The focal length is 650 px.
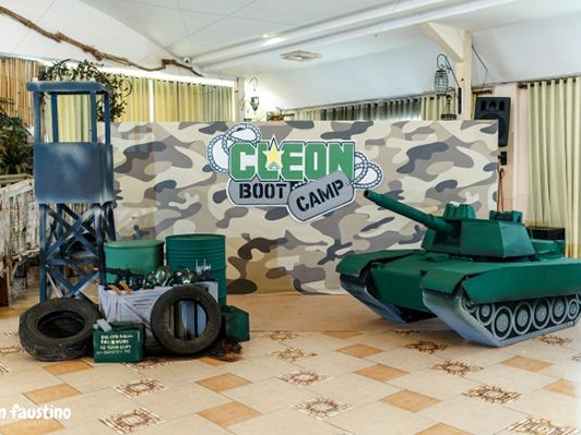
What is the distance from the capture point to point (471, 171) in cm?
675

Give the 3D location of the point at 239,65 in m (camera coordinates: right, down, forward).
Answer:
(-0.79, -2.37, 10.17)

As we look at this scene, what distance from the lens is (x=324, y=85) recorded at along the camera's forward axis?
10460 mm

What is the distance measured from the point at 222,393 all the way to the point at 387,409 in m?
0.94

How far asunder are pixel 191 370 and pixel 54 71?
222 inches

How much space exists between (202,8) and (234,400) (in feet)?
18.7

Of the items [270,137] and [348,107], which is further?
[348,107]

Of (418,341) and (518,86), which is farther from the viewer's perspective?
(518,86)

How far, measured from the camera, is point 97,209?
533cm

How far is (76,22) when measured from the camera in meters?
8.86

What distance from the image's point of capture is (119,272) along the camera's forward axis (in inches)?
186

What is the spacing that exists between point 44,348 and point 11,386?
0.49 meters

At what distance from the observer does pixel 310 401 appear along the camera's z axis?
3.57 metres

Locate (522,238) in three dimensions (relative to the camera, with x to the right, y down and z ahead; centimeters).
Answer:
(178, 16, 499)

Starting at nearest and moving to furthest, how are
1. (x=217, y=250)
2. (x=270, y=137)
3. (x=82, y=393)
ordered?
(x=82, y=393) → (x=217, y=250) → (x=270, y=137)

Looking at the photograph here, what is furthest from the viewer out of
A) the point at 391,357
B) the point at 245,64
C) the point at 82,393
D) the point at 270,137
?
the point at 245,64

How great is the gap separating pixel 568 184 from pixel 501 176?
2.72ft

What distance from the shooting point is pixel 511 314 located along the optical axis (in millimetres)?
4712

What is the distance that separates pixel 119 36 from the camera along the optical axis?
9340 millimetres

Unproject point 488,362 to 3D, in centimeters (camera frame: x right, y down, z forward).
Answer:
(131, 96, 431)

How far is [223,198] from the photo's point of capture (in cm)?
649

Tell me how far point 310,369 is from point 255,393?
0.56m

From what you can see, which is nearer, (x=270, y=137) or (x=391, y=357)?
(x=391, y=357)
